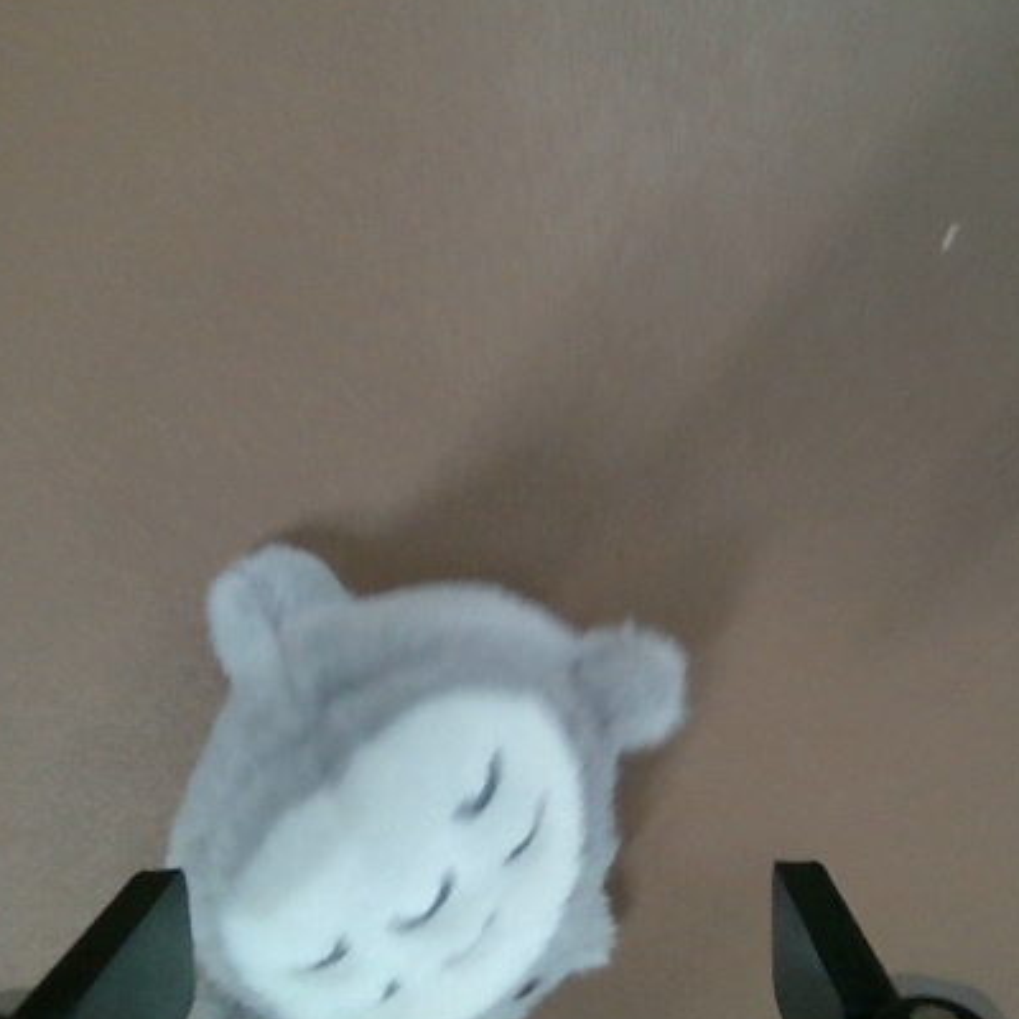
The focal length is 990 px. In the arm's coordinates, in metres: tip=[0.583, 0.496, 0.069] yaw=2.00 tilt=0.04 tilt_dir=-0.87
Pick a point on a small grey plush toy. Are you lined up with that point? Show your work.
Small grey plush toy: at (393, 844)
Going straight down, the gripper lands at: (493, 830)
Offset right in the picture ≈ -0.018 m
Offset up in the picture ≈ -0.001 m
Picture right, in the arm's axes = (cos(yaw), sin(yaw)) = (cos(2.00), sin(2.00)) = (-0.416, 0.909)
Picture up, in the arm's axes = (-sin(yaw), cos(yaw)) = (-0.909, -0.416)
Move = offset right * picture right + offset up * picture up = -0.018 * (-0.416, 0.909) + (-0.001) * (-0.909, -0.416) = (0.008, -0.016) m
New position = tip + move = (0.583, 0.496) + (0.008, -0.016) = (0.591, 0.480) m
Length of the move = sqrt(0.008^2 + (-0.016)^2) = 0.018 m
Lined up (within 0.02 m)? 0.018 < 0.02, so yes
